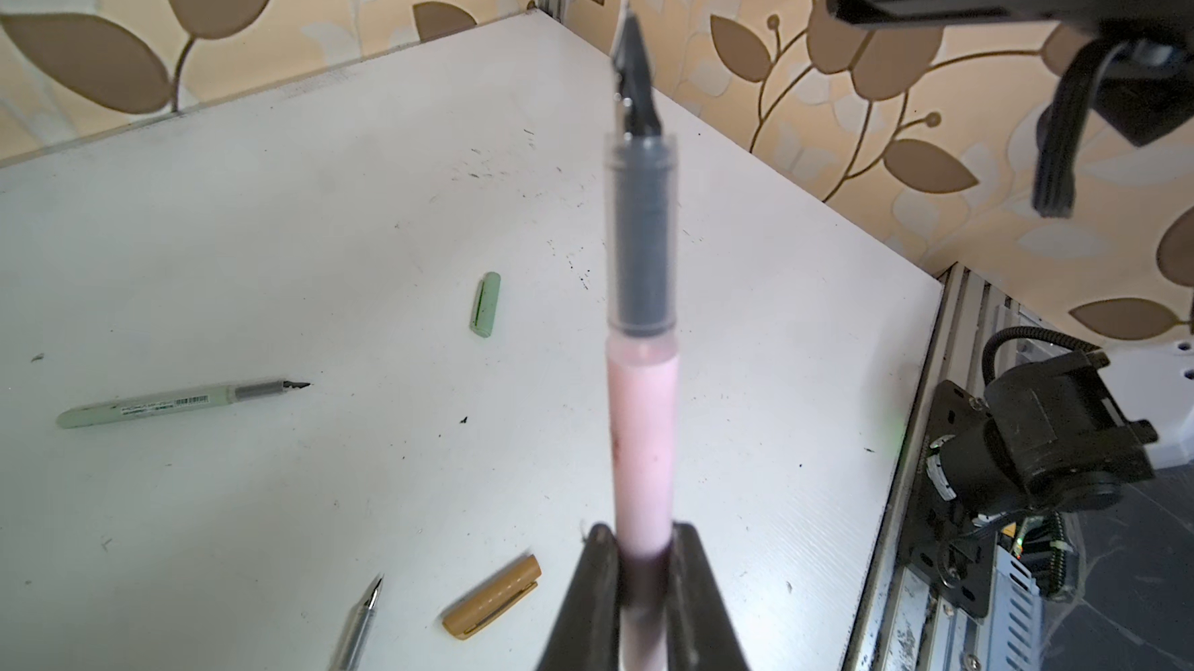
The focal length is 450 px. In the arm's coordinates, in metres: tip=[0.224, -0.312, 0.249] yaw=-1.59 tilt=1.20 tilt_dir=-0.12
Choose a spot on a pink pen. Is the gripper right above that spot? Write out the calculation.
Pink pen: pixel (642, 153)
Spot straight below the gripper: (644, 547)
Offset right in the picture ≈ -0.018 m
Offset up in the picture ≈ 0.034 m
Picture right, in the arm's axes = (cos(yaw), sin(yaw)) = (cos(-1.59), sin(-1.59)) = (-0.019, -1.000)
Picture up, in the arm's axes = (-sin(yaw), cos(yaw)) = (1.000, -0.019)
Move = offset right × picture right + offset up × picture up = -0.018 × (-0.019, -1.000) + 0.034 × (1.000, -0.019) = (0.034, 0.017) m
New position = tip + move = (0.224, -0.312) + (0.034, 0.017) = (0.258, -0.295) m
Distance to move = √(0.034² + 0.017²) = 0.038 m
Lined up (within 0.02 m)? 0.038 ≥ 0.02, so no
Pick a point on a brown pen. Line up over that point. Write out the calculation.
Brown pen: pixel (356, 635)
Spot straight below the gripper: (644, 547)
Offset right in the picture ≈ -0.103 m
Offset up in the picture ≈ 0.005 m (measured parallel to the ground, though from here the point appears below the landing spot)
Picture right, in the arm's axes = (cos(yaw), sin(yaw)) = (cos(-1.59), sin(-1.59)) = (-0.019, -1.000)
Picture up, in the arm's axes = (-sin(yaw), cos(yaw)) = (1.000, -0.019)
Move = offset right × picture right + offset up × picture up = -0.103 × (-0.019, -1.000) + 0.005 × (1.000, -0.019) = (0.007, 0.103) m
New position = tip + move = (0.224, -0.312) + (0.007, 0.103) = (0.231, -0.209) m
Distance to move = √(0.007² + 0.103²) = 0.103 m
Lined up to begin with (within 0.02 m)? 0.103 ≥ 0.02, so no
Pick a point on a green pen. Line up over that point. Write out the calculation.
Green pen: pixel (222, 393)
Spot straight below the gripper: (644, 547)
Offset right in the picture ≈ -0.224 m
Offset up in the picture ≈ 0.121 m
Picture right, in the arm's axes = (cos(yaw), sin(yaw)) = (cos(-1.59), sin(-1.59)) = (-0.019, -1.000)
Picture up, in the arm's axes = (-sin(yaw), cos(yaw)) = (1.000, -0.019)
Move = offset right × picture right + offset up × picture up = -0.224 × (-0.019, -1.000) + 0.121 × (1.000, -0.019) = (0.125, 0.222) m
New position = tip + move = (0.224, -0.312) + (0.125, 0.222) = (0.349, -0.090) m
Distance to move = √(0.125² + 0.222²) = 0.255 m
Lined up to begin with (within 0.02 m)? 0.255 ≥ 0.02, so no
